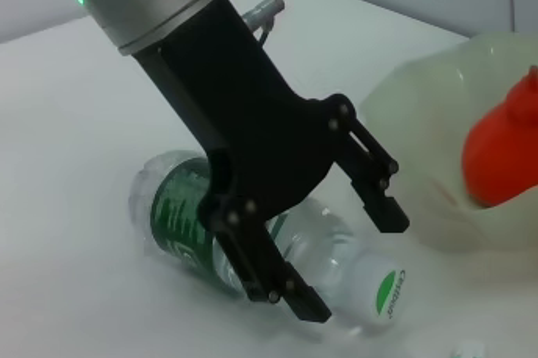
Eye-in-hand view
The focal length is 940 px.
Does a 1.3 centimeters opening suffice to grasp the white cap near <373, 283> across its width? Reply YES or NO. NO
